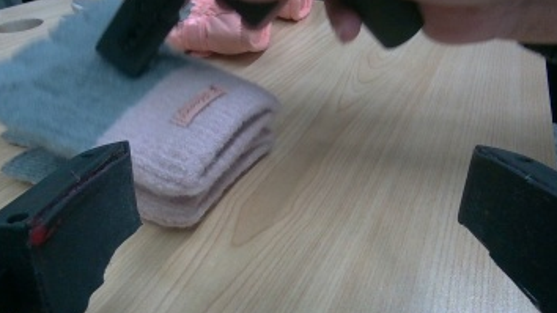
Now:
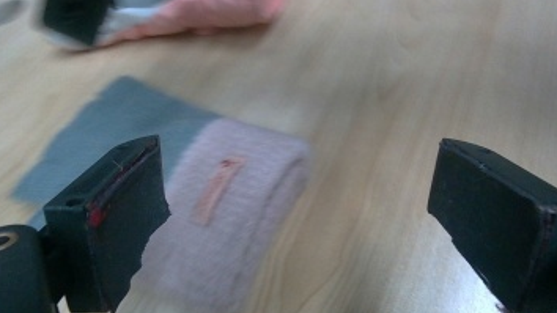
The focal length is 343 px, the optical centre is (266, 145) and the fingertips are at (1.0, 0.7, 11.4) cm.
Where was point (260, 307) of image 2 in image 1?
[213, 236]
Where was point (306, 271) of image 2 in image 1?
[259, 213]
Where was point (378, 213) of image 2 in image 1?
[328, 180]
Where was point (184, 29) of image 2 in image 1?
[187, 50]
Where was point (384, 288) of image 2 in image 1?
[328, 230]
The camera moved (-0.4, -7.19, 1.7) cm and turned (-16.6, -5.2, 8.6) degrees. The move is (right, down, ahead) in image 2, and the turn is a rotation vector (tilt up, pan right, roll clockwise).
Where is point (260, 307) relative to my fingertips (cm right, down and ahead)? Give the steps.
In image 1: (213, 236)
Lens distortion: small
Corrected for the turn = (213, 236) rotated by (16.6, 5.2, -8.6) degrees = (252, 139)
Parallax in y = 139 − 307 = -168 px
Pixels from centre = 139 − 145 = -6 px
Depth = (focal length × move down − pixels from centre × move ahead) ÷ parallax = (343 × (-7.19) − (-6) × 1.7) ÷ (-168) = (-2466.17 − (-10.2)) ÷ (-168) = -2455.97 ÷ (-168) = 14.6 cm
Right of the camera = (x − centre x) × depth ÷ focal length = (260 − 266) × 14.6 ÷ 343 = -0.3 cm
Down from the camera = (y − centre y) × depth ÷ focal length = (307 − 145) × 14.6 ÷ 343 = 6.9 cm
From the fingertips = (right, down, depth) − fingertips = (-0.3, 6.9, 14.6) − (1.0, 0.7, 11.4) = (-1.3, 6.2, 3.2) cm
Between the fingers? no
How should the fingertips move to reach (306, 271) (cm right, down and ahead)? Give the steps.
In image 1: (259, 213)
Lens distortion: small
Corrected for the turn = (259, 213) rotated by (16.6, 5.2, -8.6) degrees = (293, 111)
Parallax in y = 111 − 271 = -160 px
Pixels from centre = 111 − 145 = -34 px
Depth = (focal length × move down − pixels from centre × move ahead) ÷ parallax = (343 × (-7.19) − (-34) × 1.7) ÷ (-160) = (-2466.17 − (-57.8)) ÷ (-160) = -2408.37 ÷ (-160) = 15.1 cm
Right of the camera = (x − centre x) × depth ÷ focal length = (306 − 266) × 15.1 ÷ 343 = 1.8 cm
Down from the camera = (y − centre y) × depth ÷ focal length = (271 − 145) × 15.1 ÷ 343 = 5.5 cm
From the fingertips = (right, down, depth) − fingertips = (1.8, 5.5, 15.1) − (1.0, 0.7, 11.4) = (0.8, 4.8, 3.7) cm
Between the fingers? no
